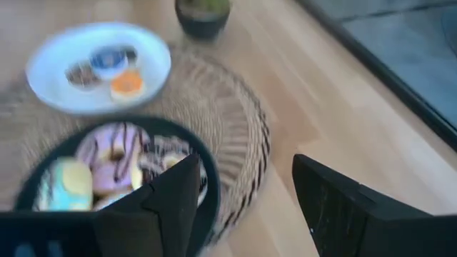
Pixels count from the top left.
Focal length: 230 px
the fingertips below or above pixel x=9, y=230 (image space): above
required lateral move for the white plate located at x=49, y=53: left
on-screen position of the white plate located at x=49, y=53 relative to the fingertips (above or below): above
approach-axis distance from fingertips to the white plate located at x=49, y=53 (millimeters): 274
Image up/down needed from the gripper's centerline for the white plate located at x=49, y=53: up
